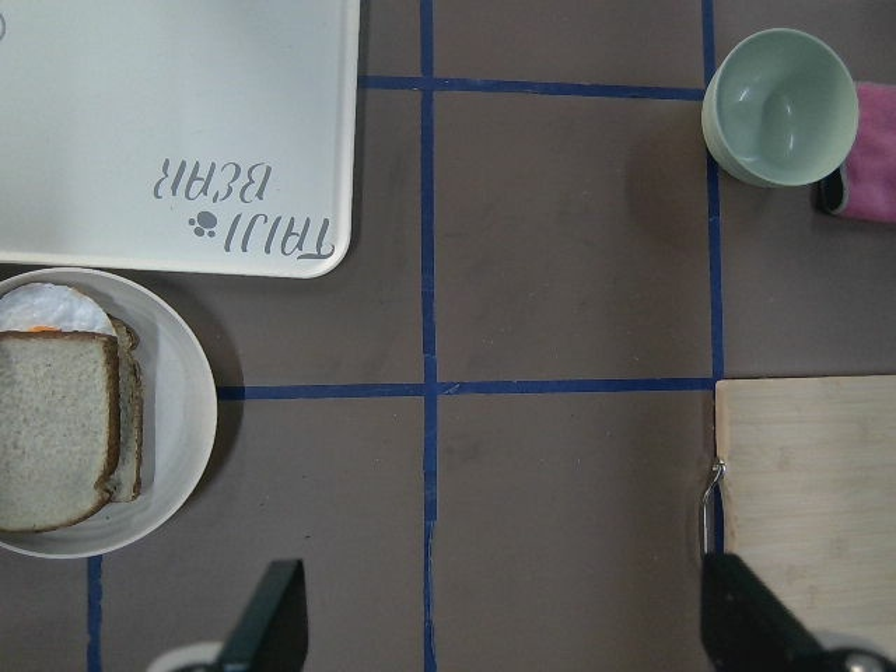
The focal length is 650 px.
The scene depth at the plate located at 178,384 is 47 cm.
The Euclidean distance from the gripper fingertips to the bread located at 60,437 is 40 cm.
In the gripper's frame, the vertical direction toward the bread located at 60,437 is down.
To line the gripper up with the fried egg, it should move 30 cm left and 5 cm up.
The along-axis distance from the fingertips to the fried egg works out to 29 cm.
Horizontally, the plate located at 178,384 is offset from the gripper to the left.
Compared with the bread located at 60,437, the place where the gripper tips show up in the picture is lower.
